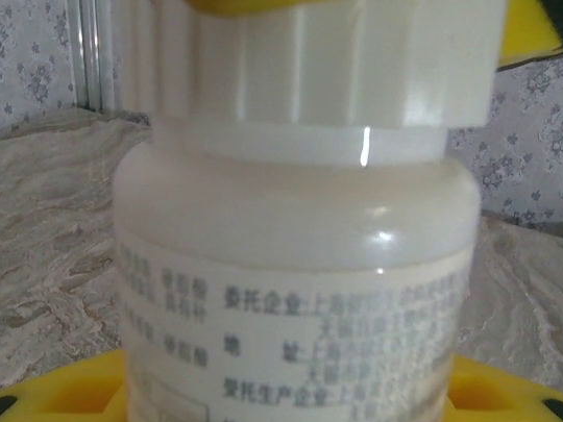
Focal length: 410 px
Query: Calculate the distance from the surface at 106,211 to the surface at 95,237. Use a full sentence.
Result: Going straight from the surface at 106,211 to the surface at 95,237 covers 40 mm.
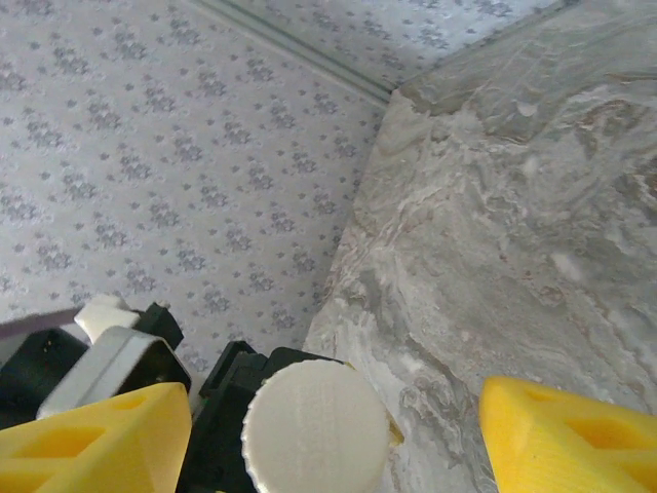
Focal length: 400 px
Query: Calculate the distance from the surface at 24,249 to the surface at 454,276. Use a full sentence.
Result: Going straight from the surface at 24,249 to the surface at 454,276 covers 619 mm.
